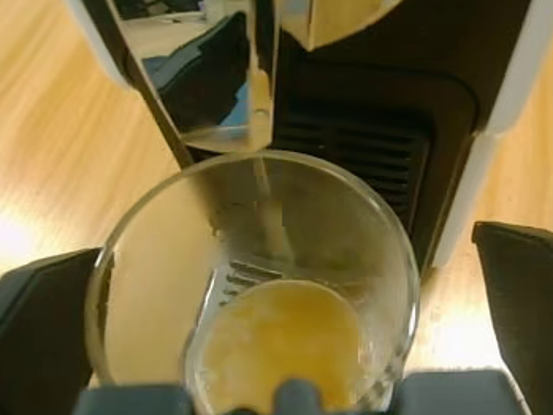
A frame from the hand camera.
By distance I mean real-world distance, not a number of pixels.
(1) Please give distance of the spot at pixel [108, 203] from the spot at pixel [34, 176]. Roughly is fine.
Solution: Measured point to point, the spot at pixel [108, 203] and the spot at pixel [34, 176] are 53 mm apart.
(2) Is it the spot at pixel [83, 67] or the spot at pixel [374, 8] that's farther from the camera?
Solution: As for the spot at pixel [83, 67] and the spot at pixel [374, 8], the farther away is the spot at pixel [83, 67].
(3) Can you tell if the spot at pixel [427, 209] is closer to the camera than the spot at pixel [455, 273]?
Solution: yes
